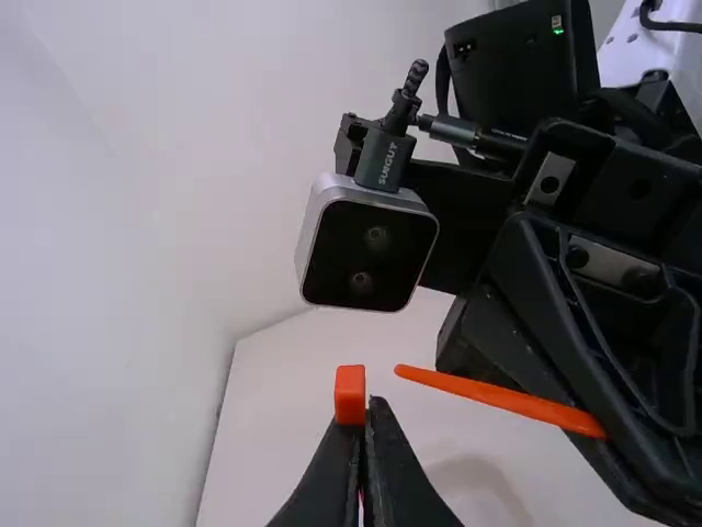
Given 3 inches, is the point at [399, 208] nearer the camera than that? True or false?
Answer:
False.
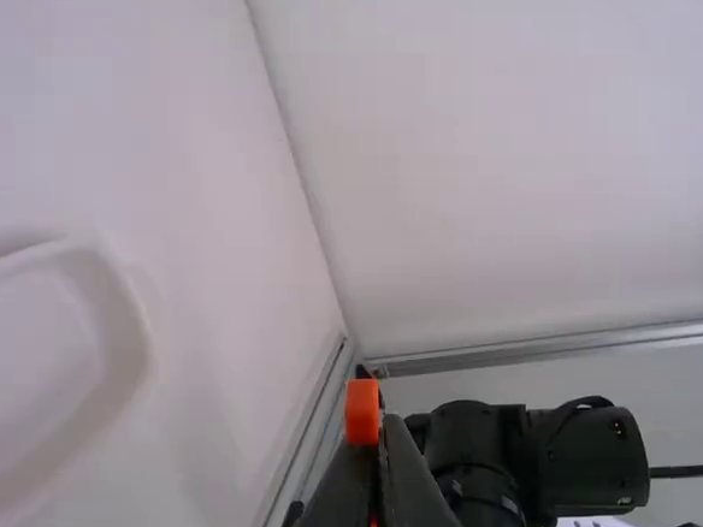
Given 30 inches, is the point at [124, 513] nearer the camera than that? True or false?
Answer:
True.
